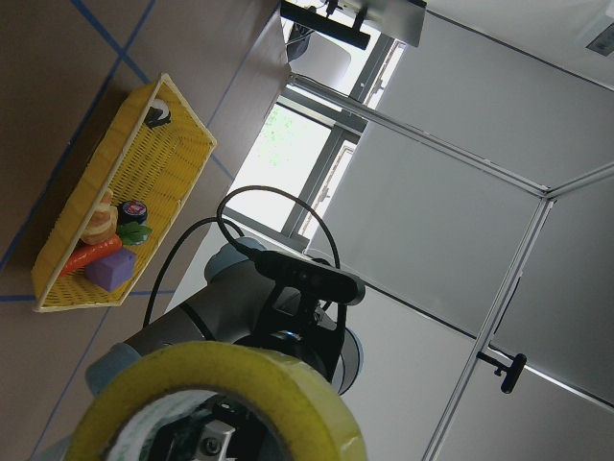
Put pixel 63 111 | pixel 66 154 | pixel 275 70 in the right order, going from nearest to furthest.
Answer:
1. pixel 63 111
2. pixel 66 154
3. pixel 275 70

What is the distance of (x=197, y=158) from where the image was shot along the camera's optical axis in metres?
0.929

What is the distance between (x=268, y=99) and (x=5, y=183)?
934 millimetres

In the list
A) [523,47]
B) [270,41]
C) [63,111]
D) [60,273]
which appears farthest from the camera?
[523,47]

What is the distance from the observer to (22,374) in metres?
0.787

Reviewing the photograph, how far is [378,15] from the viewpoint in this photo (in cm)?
117.5

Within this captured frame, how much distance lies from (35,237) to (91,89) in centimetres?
23.1

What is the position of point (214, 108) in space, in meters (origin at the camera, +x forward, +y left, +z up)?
(1.035, 0.215, 0.289)

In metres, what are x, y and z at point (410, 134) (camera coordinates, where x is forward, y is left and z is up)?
(1.439, -0.333, 0.315)

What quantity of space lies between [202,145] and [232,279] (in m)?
0.551

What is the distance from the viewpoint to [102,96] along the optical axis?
649mm

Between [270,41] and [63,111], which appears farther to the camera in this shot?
[270,41]

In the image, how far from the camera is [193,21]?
2.571 feet

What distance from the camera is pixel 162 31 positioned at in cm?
71.3

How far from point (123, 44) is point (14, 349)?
0.518 meters

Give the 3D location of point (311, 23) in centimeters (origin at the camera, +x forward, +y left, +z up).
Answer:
(115.7, -1.1, 54.2)

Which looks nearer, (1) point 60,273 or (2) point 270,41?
(1) point 60,273

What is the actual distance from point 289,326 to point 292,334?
0.036ft

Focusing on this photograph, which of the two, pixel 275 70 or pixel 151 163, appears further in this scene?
pixel 275 70

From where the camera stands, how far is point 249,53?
108.2 centimetres

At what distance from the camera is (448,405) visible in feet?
4.441

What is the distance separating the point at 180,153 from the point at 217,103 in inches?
7.52

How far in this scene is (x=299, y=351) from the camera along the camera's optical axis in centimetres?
34.4
